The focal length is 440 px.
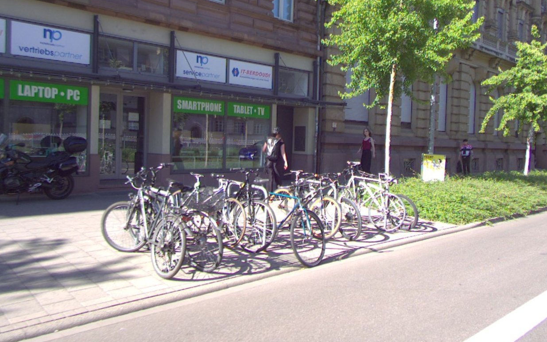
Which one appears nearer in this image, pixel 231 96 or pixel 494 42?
pixel 231 96

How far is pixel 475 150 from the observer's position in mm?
24095

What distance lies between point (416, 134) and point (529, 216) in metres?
10.2

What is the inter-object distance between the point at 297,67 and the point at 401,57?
450 cm

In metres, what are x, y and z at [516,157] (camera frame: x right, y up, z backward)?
(14.72, 0.81, -27.61)

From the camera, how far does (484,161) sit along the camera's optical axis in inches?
979

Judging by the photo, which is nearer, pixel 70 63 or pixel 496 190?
pixel 70 63

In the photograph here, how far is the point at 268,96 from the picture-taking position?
13820 mm

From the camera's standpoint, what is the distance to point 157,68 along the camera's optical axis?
11.7m

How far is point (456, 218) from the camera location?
927 centimetres

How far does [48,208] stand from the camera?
792cm

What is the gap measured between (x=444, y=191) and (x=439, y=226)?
2.16 m

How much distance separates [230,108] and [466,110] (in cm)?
1499

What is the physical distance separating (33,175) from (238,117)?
23.3ft

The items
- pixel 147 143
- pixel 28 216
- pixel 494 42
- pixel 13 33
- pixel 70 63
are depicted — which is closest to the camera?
pixel 28 216

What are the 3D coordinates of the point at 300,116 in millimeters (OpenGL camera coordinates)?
(960, 1873, -15594)

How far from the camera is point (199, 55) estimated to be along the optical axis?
12004 millimetres

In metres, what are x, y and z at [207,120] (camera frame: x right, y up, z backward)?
(-2.52, 1.85, -16.62)

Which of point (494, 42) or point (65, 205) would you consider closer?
point (65, 205)

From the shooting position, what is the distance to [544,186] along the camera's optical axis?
43.8 ft

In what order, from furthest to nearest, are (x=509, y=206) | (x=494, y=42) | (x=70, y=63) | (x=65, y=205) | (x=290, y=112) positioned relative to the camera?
(x=494, y=42) > (x=290, y=112) > (x=509, y=206) > (x=70, y=63) > (x=65, y=205)

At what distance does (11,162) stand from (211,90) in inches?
224

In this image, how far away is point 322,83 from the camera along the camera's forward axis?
51.1ft
